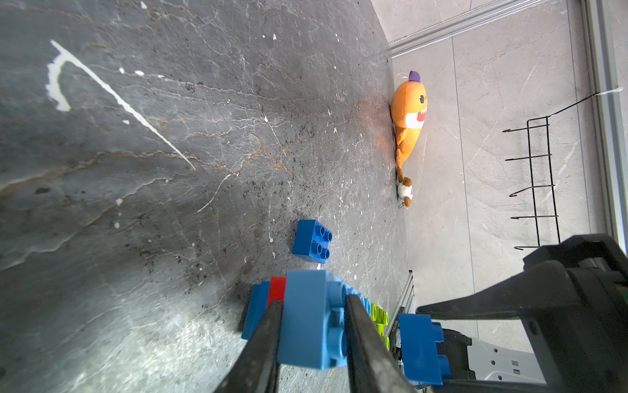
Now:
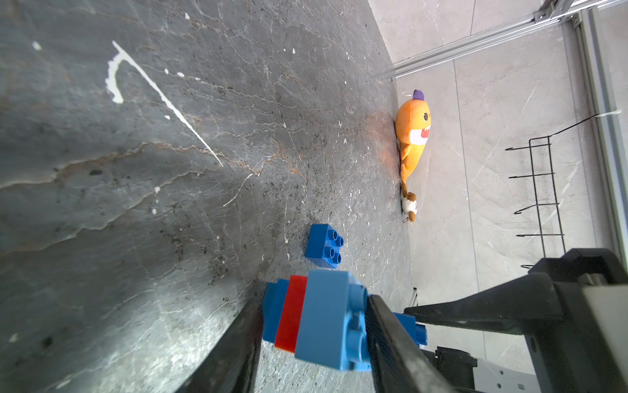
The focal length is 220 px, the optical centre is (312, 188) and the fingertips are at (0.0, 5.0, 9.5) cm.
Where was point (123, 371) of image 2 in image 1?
[92, 391]
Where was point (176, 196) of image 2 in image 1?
[142, 206]
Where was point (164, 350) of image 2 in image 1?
[138, 364]
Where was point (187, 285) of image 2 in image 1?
[160, 297]
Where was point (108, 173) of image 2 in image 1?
[57, 190]
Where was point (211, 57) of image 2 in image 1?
[176, 51]
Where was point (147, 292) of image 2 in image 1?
[114, 309]
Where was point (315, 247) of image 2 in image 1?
[302, 244]
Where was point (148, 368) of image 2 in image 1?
[121, 385]
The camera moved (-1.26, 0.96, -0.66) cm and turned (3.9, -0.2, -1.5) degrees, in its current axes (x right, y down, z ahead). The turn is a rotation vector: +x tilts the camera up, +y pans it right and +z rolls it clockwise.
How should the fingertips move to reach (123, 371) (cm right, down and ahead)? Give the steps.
Same point in image 1: (92, 391)
Lens distortion: small
With the camera's turn undone = (92, 391) rotated by (-3.9, 0.2, 1.5) degrees = (73, 413)
Shift in x = 73 − 123 = -50 px
Pixels from centre = 73 − 312 = -239 px
Depth = (focal length × move right − pixels from centre × move ahead) / shift = (220 × (-1.26) − (-239) × (-0.66)) / (-50) = (-277.2 − 157.74) / (-50) = -434.94 / (-50) = 8.7 cm
Right of the camera ≈ -7.5 cm
Down from the camera ≈ 6.8 cm
From the fingertips = (right, down, depth) − fingertips = (-7.5, 6.8, 8.7) − (0.0, 5.0, 9.5) = (-7.5, 1.8, -0.8) cm
Is that point where the fingertips would close? no
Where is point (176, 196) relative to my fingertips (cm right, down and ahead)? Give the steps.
Same point in image 1: (142, 206)
Lens distortion: small
With the camera's turn undone = (142, 206) rotated by (-3.9, 0.2, 1.5) degrees = (141, 217)
Shift in x = 141 − 176 = -35 px
Pixels from centre = 141 − 312 = -171 px
Depth = (focal length × move right − pixels from centre × move ahead) / shift = (220 × (-1.26) − (-171) × (-0.66)) / (-35) = (-277.2 − 112.86) / (-35) = -390.06 / (-35) = 11.1 cm
Right of the camera = (x − centre x) × depth / focal length = (176 − 312) × 11.1 / 220 = -6.9 cm
Down from the camera = (y − centre y) × depth / focal length = (196 − 188) × 11.1 / 220 = 0.4 cm
From the fingertips = (right, down, depth) − fingertips = (-6.9, 0.4, 11.1) − (0.0, 5.0, 9.5) = (-6.9, -4.6, 1.6) cm
Is that point where the fingertips would close? no
